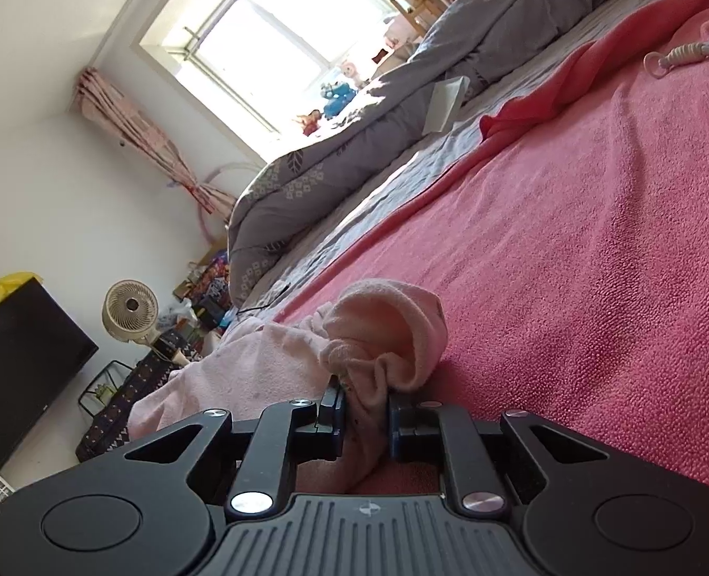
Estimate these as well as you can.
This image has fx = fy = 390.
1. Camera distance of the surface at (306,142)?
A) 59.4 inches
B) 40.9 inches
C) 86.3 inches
B) 40.9 inches
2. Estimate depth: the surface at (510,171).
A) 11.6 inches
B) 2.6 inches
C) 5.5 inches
A) 11.6 inches
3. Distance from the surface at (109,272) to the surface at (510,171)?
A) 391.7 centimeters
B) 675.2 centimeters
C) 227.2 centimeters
C) 227.2 centimeters
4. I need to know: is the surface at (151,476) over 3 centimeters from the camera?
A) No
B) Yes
B) Yes
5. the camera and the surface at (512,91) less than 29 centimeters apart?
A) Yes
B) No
B) No
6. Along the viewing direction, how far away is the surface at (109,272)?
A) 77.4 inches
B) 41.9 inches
A) 77.4 inches
